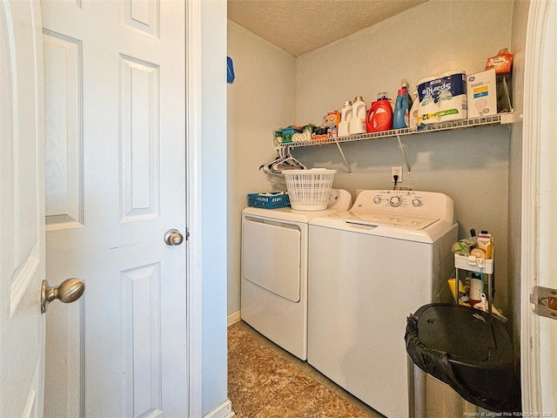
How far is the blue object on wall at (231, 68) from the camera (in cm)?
184.8
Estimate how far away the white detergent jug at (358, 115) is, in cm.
197.9
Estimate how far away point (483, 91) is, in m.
1.446
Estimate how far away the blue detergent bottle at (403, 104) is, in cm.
180.3
